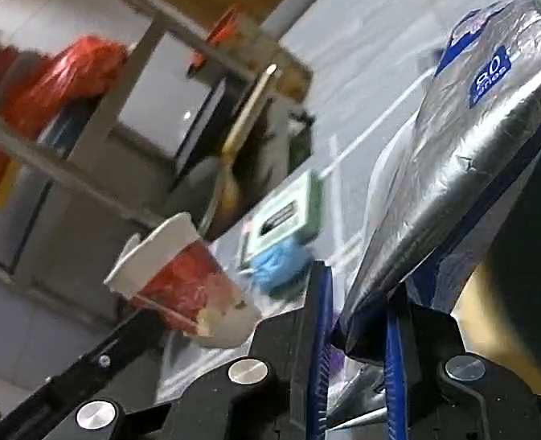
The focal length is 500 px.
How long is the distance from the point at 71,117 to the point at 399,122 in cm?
54.1

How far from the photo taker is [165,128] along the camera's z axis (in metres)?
1.392

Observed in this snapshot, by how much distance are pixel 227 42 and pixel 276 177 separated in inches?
17.77

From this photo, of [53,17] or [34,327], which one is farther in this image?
[53,17]

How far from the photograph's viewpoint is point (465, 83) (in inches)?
3.47

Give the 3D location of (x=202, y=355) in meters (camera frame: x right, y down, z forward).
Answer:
(-0.084, 0.162, 0.578)

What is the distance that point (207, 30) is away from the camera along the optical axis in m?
1.864

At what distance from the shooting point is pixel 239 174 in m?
1.066

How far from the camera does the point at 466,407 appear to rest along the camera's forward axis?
7.2cm

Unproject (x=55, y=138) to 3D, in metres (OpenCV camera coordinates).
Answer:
(-0.334, -0.113, 0.707)

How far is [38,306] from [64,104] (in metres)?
0.405

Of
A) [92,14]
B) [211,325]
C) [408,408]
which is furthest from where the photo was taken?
[92,14]

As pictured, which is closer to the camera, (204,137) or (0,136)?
(0,136)

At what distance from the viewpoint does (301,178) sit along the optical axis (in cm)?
52.1

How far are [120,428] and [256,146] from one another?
1.040m

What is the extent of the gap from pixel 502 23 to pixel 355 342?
0.074m

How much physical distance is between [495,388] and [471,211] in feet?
0.110

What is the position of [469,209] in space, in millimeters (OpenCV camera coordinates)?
(34, -1, 81)

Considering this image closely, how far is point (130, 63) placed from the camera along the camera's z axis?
87.2cm

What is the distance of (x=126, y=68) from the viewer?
85.6 cm

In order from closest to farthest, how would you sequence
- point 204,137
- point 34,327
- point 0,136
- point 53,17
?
1. point 0,136
2. point 34,327
3. point 204,137
4. point 53,17

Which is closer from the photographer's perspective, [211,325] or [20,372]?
[211,325]

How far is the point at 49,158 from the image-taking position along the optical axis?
64.7 cm
